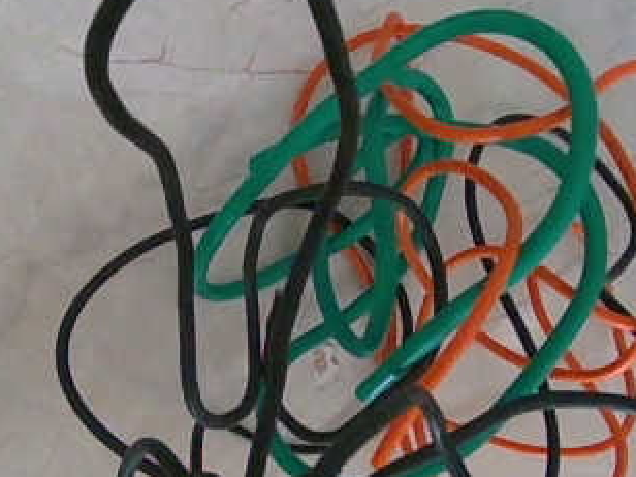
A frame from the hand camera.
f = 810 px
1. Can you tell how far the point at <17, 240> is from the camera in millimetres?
The point at <17, 240> sits about 126 mm away.
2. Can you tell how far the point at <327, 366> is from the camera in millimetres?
The point at <327, 366> sits about 146 mm away.
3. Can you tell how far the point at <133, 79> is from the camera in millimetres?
The point at <133, 79> sits about 130 mm away.
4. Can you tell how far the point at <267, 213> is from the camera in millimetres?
The point at <267, 213> sits about 133 mm away.
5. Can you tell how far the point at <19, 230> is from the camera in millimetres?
The point at <19, 230> sits about 126 mm away.
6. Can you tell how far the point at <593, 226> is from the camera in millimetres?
The point at <593, 226> sits about 113 mm away.
